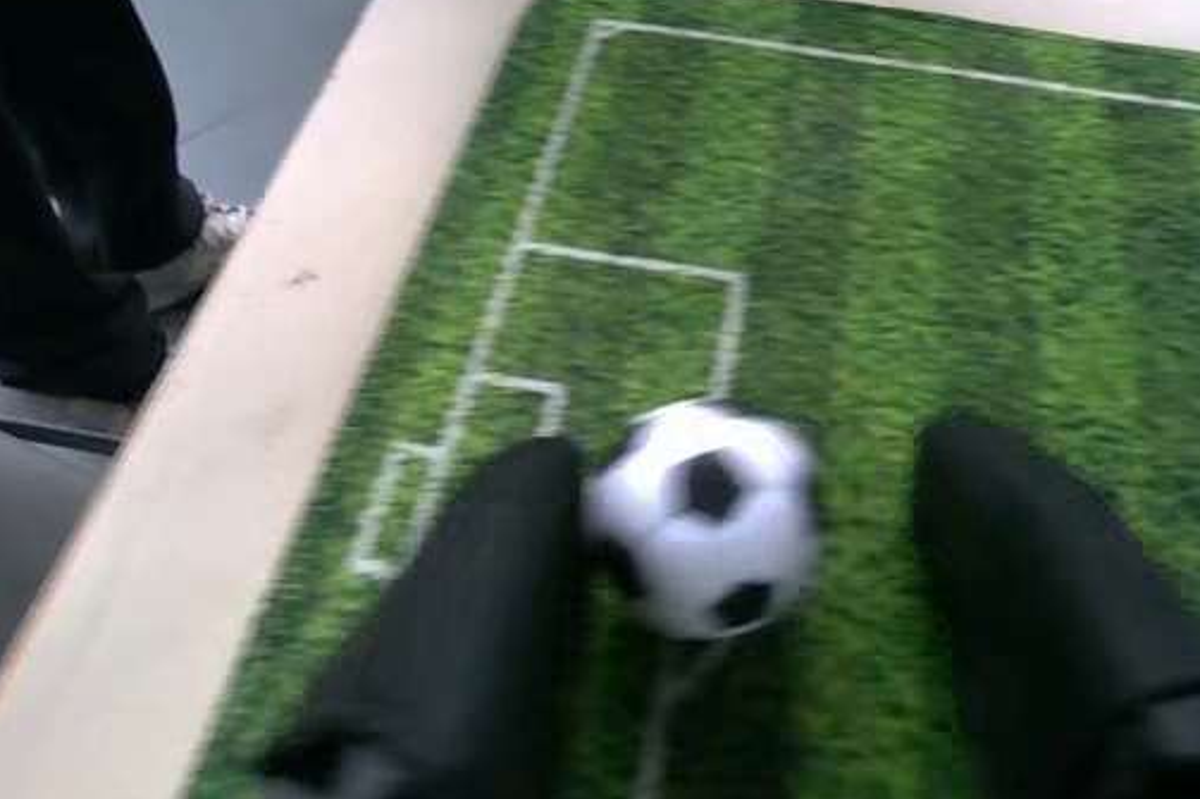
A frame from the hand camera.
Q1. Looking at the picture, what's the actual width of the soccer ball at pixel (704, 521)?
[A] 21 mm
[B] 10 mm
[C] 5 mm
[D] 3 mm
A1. A

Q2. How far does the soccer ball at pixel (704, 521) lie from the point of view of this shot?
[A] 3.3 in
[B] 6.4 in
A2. A

